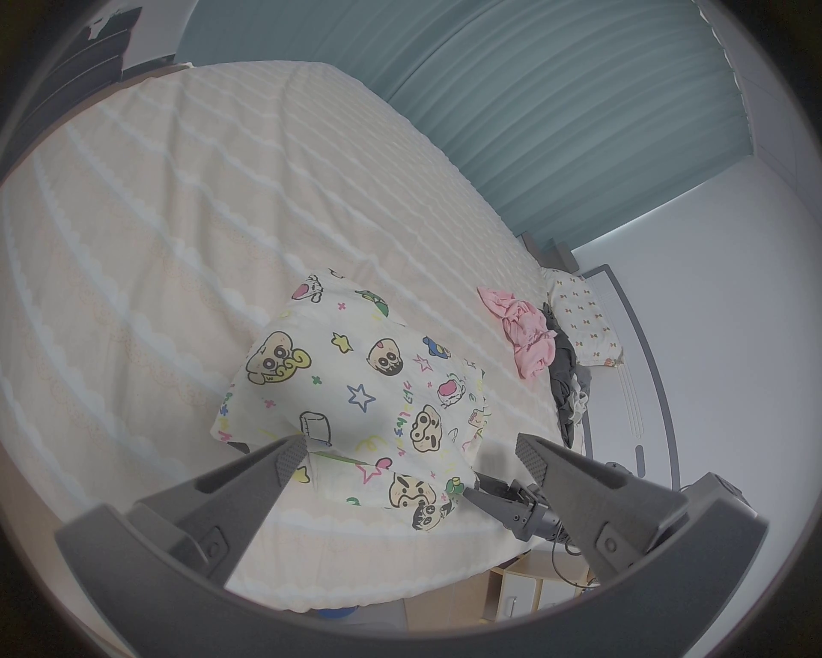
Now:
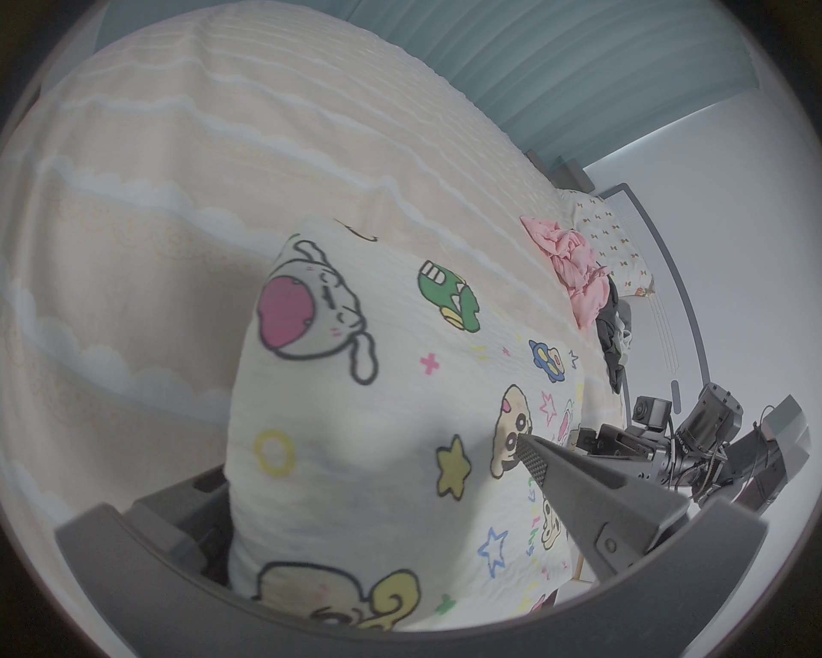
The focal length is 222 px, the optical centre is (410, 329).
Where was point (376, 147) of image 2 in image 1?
[373, 234]
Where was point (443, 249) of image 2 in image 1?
[397, 297]
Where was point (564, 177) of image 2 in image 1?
[552, 257]
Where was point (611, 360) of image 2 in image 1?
[562, 415]
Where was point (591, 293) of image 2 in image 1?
[533, 350]
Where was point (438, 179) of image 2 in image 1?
[408, 256]
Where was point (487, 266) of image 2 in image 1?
[427, 312]
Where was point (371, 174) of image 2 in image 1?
[365, 251]
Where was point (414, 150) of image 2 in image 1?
[398, 237]
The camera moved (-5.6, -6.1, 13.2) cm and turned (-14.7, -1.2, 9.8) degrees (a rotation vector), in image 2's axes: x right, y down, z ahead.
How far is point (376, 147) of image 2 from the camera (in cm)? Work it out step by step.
Match in image 1: (373, 234)
Lens distortion: too large to triangulate
Depth by eye ~ 16.4 cm
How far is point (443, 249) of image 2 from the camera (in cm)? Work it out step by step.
Match in image 1: (397, 297)
Lens distortion: small
Corrected for the turn = (397, 297) rotated by (14.7, 1.2, -9.8) degrees = (390, 238)
Parallax in x = 390 - 443 = -53 px
Pixels from centre = 390 - 410 = -20 px
Depth = (focal length * move right - pixels from centre * move ahead) / parallax = (222 * (-5.6) - (-20) * 13.2) / (-53) = (-1243.2 - (-264)) / (-53) = -979.2 / (-53) = 18.5 cm
